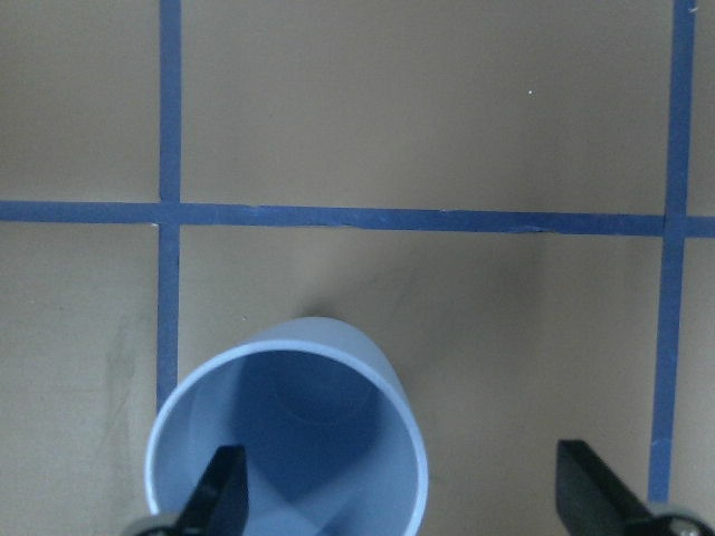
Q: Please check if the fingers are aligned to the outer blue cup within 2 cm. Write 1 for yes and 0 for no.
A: 0
